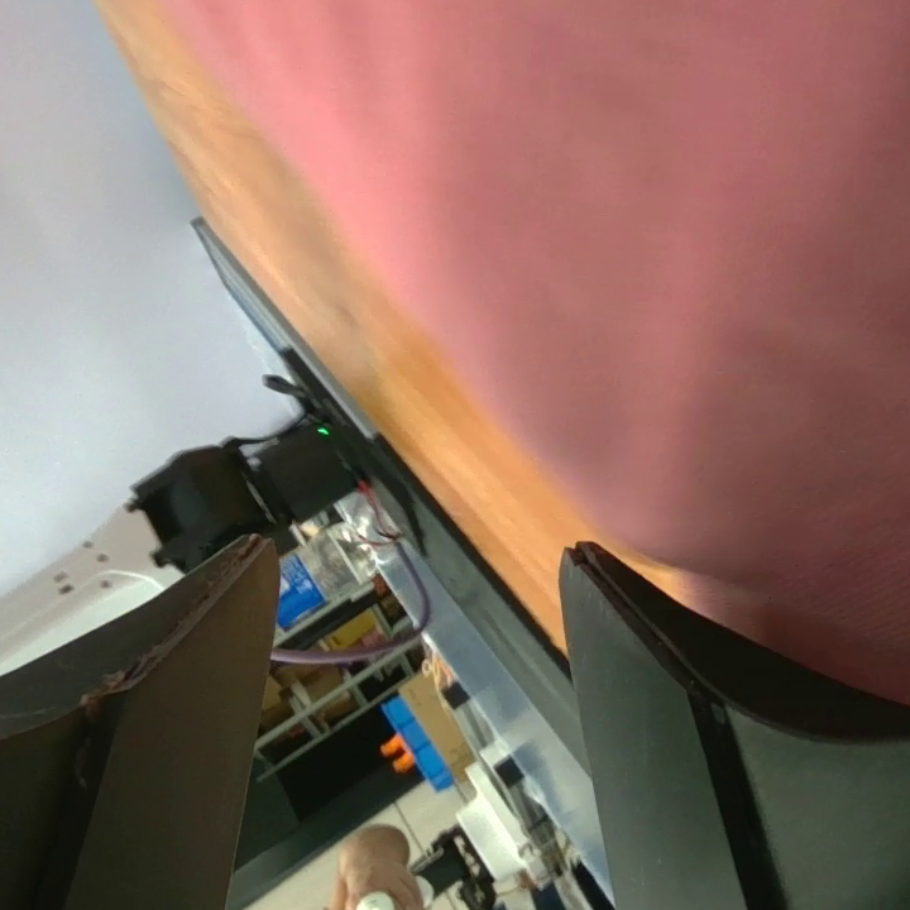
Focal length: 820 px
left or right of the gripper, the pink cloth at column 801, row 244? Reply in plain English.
Right, that's it.
